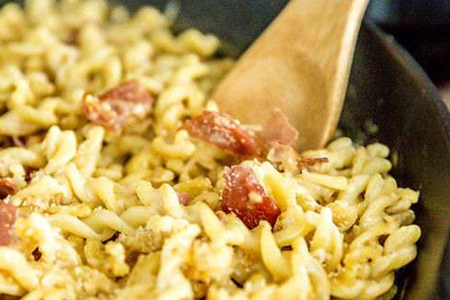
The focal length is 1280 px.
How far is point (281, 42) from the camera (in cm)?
47.2
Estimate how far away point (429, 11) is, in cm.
54.6
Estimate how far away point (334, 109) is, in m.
0.46
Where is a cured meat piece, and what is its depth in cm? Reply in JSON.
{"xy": [224, 133], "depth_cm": 44.3}
